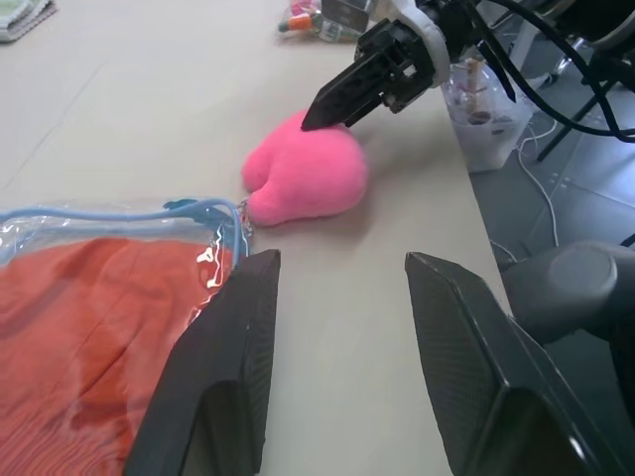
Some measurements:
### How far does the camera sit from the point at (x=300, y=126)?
Approximately 12in

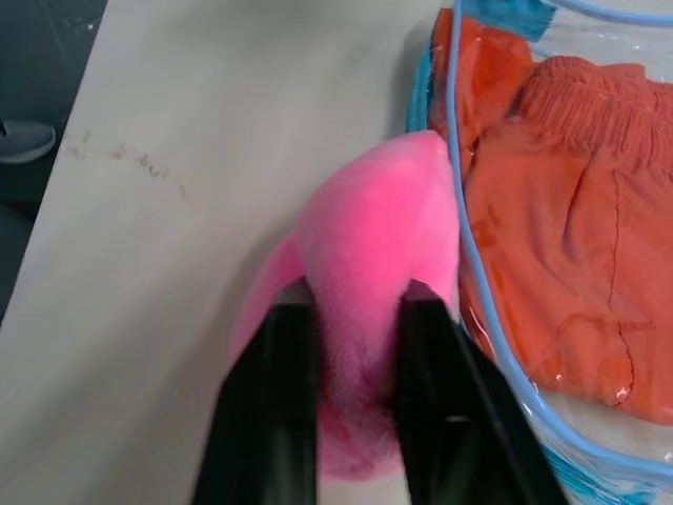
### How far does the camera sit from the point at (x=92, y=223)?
Approximately 6in

